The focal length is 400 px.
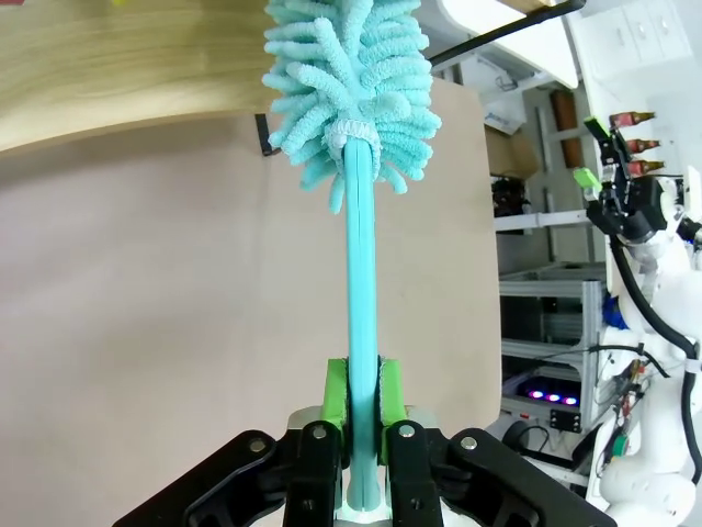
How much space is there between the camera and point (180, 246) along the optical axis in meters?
0.37

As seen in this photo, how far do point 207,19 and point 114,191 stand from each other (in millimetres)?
197

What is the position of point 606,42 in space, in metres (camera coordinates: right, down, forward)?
(1.043, -0.953, 1.239)

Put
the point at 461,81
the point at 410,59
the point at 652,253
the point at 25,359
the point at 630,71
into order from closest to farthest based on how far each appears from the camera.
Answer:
the point at 410,59
the point at 25,359
the point at 652,253
the point at 630,71
the point at 461,81

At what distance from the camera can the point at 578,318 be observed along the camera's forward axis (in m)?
2.10

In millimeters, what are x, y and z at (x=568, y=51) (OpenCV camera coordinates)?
(643, -665, 962)

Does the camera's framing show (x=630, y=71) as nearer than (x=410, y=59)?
No

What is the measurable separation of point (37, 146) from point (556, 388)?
2.52 metres

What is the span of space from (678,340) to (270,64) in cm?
61.1

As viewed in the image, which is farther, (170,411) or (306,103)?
(170,411)

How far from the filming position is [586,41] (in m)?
1.30

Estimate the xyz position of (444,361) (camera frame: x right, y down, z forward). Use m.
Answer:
(0.136, 0.142, 0.598)

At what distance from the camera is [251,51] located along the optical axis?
0.809ft

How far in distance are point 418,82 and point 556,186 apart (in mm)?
3191

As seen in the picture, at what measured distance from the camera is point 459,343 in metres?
0.62

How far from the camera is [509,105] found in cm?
226.6

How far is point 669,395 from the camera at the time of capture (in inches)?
20.10

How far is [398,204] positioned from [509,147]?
2.17 m

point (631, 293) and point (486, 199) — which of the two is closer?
point (631, 293)

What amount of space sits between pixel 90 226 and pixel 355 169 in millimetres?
318

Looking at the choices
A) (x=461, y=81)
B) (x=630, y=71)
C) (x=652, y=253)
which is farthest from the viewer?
(x=461, y=81)

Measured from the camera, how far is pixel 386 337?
52.8 cm

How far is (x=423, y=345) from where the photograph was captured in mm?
570
